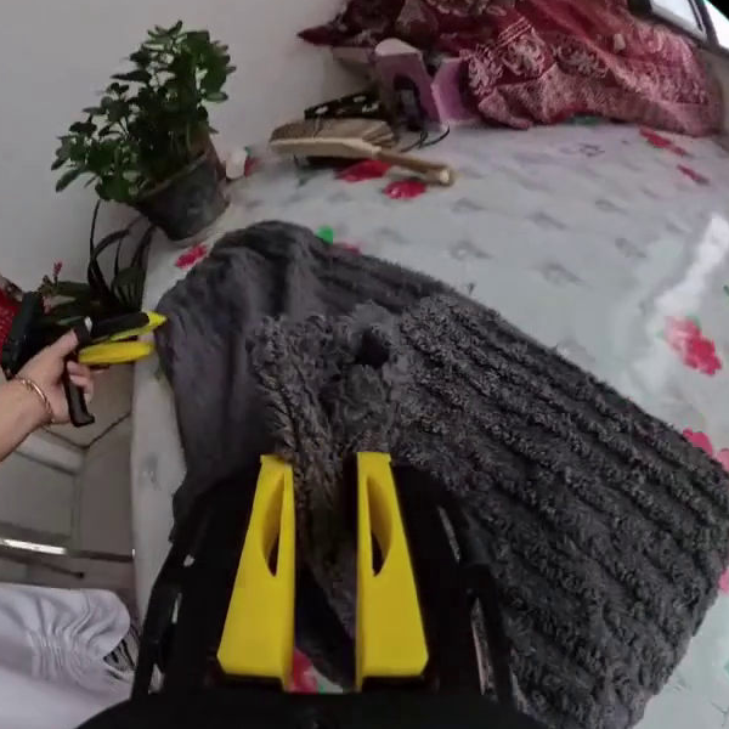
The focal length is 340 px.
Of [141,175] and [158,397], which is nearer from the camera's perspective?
[158,397]

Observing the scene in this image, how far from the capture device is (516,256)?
447 mm

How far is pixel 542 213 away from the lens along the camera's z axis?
0.50 m

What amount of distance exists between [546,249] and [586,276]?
69mm

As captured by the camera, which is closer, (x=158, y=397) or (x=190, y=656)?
(x=190, y=656)

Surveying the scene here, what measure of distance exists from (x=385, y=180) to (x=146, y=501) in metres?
0.71

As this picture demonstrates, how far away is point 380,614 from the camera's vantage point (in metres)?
0.06

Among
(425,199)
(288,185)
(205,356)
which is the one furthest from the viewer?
(288,185)

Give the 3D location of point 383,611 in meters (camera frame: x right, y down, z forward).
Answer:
(0.006, 0.050, 0.058)

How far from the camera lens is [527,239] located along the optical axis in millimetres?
465

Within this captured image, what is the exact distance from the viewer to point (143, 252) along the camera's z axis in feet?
3.36

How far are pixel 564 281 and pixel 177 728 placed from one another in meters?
0.50

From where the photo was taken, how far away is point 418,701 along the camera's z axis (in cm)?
3.6

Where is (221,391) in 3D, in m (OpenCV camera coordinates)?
(-0.154, 0.025, 0.348)

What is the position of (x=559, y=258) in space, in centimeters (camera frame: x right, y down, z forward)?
(26.3, -15.5, 43.1)

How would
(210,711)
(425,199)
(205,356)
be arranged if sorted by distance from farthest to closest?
1. (425,199)
2. (205,356)
3. (210,711)

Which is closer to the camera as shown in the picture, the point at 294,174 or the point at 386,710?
the point at 386,710

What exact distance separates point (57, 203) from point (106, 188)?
71.6 centimetres

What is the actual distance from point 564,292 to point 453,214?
0.23m

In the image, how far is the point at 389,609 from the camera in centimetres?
5.8

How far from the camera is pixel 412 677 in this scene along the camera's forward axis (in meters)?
0.05

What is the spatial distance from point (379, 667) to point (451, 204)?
627 millimetres

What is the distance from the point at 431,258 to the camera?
47.6 cm
